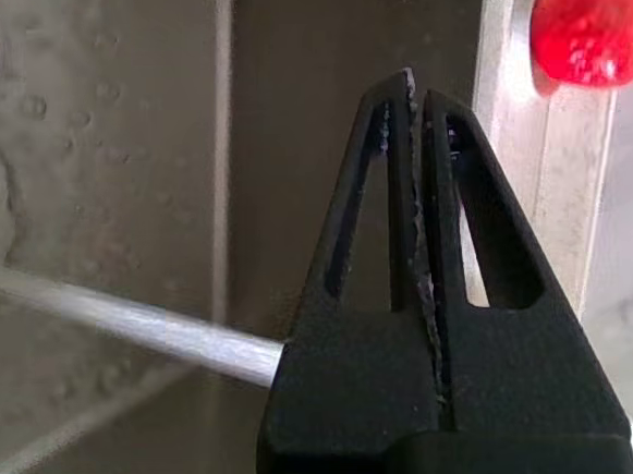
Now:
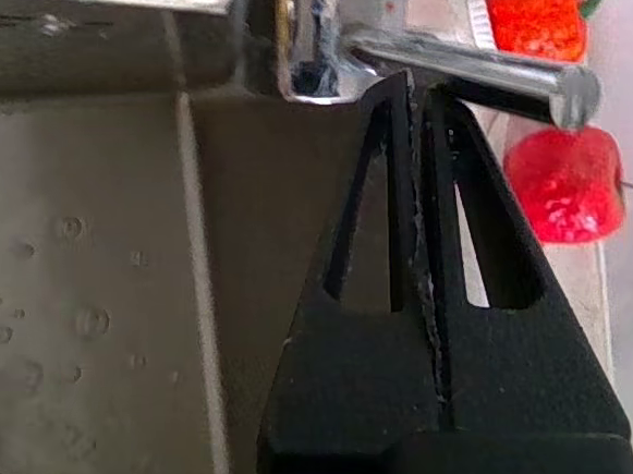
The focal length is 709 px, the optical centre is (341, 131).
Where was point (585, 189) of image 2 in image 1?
[612, 34]
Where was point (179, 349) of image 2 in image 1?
[194, 129]
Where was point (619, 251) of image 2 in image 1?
[630, 104]
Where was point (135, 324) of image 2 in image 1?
[157, 97]
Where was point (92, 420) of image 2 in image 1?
[109, 176]
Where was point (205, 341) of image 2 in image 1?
[219, 128]
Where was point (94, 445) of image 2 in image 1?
[109, 198]
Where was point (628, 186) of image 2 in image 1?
out of view
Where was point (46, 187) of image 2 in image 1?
out of view
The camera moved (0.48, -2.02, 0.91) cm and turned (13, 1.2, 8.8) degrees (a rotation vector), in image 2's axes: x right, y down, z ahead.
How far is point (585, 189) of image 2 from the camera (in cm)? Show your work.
In image 1: (612, 34)
Lens distortion: small
Corrected for the turn = (612, 34) rotated by (-13, -1.2, -8.8) degrees = (587, 157)
Parallax in y = 157 − 189 = -32 px
Pixels from centre = 157 − 131 = 26 px
Depth = (focal length × move down − pixels from centre × move ahead) ÷ parallax = (709 × (-2.02) − 26 × 0.91) ÷ (-32) = (-1432.18 − 23.66) ÷ (-32) = -1455.84 ÷ (-32) = 45.5 cm
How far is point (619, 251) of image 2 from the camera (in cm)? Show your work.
In image 1: (630, 104)
Lens distortion: small
Corrected for the turn = (630, 104) rotated by (-13, -1.2, -8.8) degrees = (621, 222)
Parallax in y = 222 − 251 = -29 px
Pixels from centre = 222 − 131 = 91 px
Depth = (focal length × move down − pixels from centre × move ahead) ÷ parallax = (709 × (-2.02) − 91 × 0.91) ÷ (-29) = (-1432.18 − 82.81) ÷ (-29) = -1514.99 ÷ (-29) = 52.2 cm
